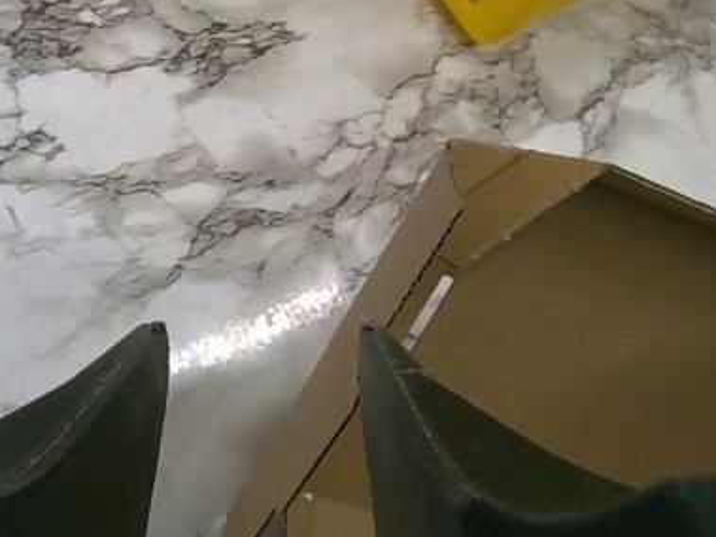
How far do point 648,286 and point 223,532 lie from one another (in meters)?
0.146

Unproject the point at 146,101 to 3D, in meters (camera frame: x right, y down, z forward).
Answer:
(-0.077, -0.061, 0.262)

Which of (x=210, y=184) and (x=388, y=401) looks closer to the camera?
(x=388, y=401)

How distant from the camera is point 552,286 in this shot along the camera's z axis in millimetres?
215

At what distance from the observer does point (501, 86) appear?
14.74 inches

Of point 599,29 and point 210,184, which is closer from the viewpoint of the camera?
point 210,184

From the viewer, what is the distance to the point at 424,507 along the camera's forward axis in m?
0.081

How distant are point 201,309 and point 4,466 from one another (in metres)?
0.169

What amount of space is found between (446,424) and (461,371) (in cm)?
13.1

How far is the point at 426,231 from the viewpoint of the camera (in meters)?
0.191

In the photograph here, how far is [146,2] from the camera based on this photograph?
0.278 metres

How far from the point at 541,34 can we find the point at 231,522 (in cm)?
30.9

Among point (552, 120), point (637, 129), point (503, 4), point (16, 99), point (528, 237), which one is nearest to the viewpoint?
point (528, 237)

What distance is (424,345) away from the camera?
0.705 ft

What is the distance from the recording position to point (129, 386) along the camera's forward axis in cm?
11.3

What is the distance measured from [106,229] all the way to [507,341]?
131 mm

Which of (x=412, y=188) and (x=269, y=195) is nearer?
(x=269, y=195)

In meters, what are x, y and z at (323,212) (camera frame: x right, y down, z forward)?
(-0.014, -0.022, 0.287)

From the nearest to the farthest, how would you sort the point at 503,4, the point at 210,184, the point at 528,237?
the point at 528,237 < the point at 210,184 < the point at 503,4

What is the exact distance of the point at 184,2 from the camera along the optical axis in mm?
288

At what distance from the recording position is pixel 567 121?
1.284ft

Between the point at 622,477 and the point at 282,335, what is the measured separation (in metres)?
0.127

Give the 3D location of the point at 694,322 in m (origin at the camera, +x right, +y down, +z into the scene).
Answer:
(0.102, 0.016, 0.236)
